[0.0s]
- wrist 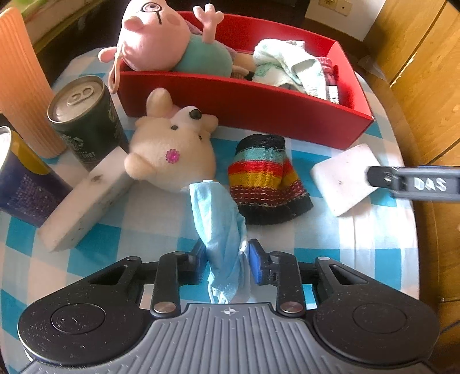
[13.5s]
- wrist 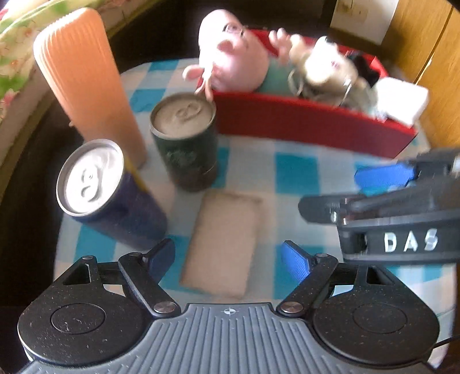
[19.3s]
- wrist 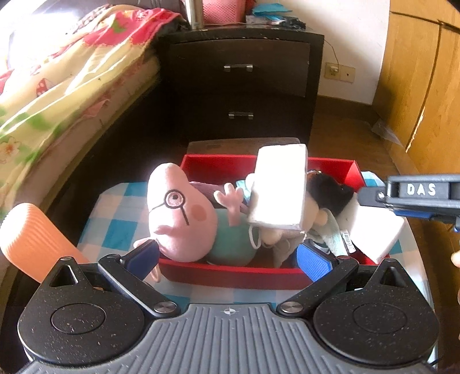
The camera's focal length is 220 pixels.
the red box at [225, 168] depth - 0.34 metres
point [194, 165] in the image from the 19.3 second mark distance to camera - 0.34 metres
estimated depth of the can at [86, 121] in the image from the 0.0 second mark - 0.12 metres
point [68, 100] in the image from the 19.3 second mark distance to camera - 0.31 metres
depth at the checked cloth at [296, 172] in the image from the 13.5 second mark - 0.24 metres
